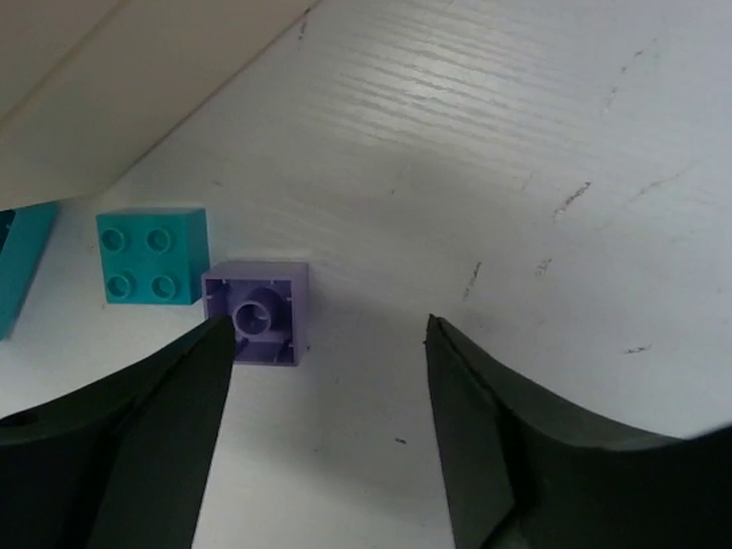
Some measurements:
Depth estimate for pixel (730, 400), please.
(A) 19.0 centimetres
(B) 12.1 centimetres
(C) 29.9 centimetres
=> (A)
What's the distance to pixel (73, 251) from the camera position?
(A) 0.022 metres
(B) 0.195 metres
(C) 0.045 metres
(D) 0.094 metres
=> (B)
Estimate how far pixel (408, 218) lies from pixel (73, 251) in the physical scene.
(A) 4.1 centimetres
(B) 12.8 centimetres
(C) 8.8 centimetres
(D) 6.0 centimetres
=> (B)
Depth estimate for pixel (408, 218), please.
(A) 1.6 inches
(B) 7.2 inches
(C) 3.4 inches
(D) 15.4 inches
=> (B)
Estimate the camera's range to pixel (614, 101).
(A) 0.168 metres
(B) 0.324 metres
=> (A)
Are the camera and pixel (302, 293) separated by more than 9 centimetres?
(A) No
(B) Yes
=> (B)
